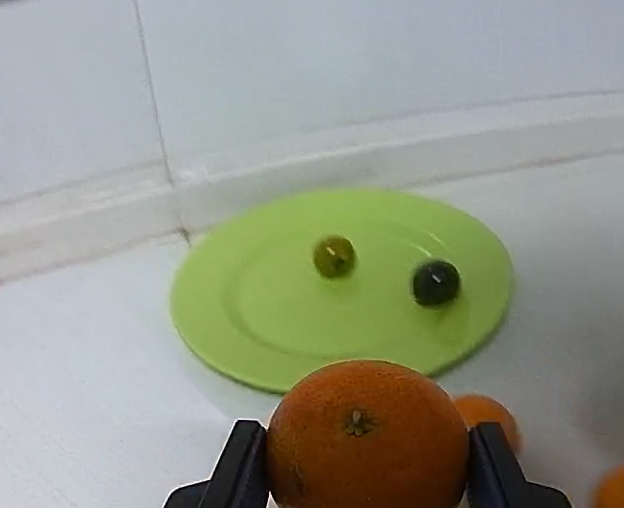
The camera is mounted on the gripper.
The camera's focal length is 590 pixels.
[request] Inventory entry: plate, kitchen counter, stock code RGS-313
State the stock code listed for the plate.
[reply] RGS-313
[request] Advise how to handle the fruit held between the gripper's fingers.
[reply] Grip it firmly enough not to drop it, but gently enough not to bruise it.
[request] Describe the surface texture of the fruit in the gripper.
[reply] Its skin is finely dimpled, with a small stem scar facing the camera.
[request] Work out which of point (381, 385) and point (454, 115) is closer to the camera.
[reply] Point (381, 385)
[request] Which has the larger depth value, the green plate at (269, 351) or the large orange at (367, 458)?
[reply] The green plate
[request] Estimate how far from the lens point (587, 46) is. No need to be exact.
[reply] 19 inches
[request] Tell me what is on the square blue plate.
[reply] The plate is round and green rather than square and blue, and it holds two small round items, one dark and one olive-brown.
